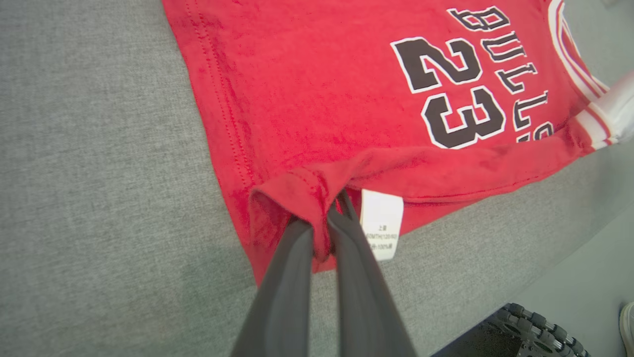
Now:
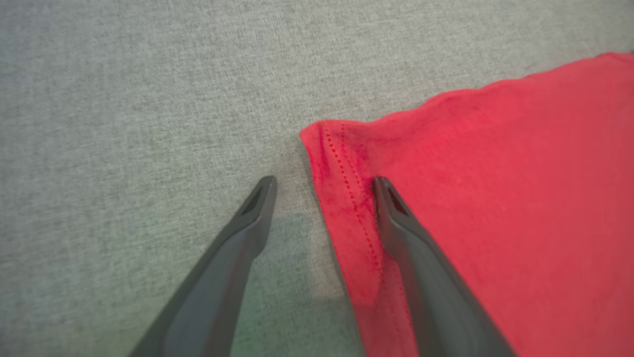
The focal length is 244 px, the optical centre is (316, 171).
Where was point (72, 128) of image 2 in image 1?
out of view
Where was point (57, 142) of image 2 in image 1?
out of view
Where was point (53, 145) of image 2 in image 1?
out of view
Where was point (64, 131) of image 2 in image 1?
out of view
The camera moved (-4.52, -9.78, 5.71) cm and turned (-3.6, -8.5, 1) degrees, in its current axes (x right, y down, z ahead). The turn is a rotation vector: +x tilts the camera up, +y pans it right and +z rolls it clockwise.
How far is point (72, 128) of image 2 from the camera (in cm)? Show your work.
In image 1: out of view, so can't triangulate
Estimated depth ≈ 8.3 cm
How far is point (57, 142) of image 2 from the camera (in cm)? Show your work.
In image 1: out of view, so can't triangulate
Estimated depth ≈ 8.1 cm
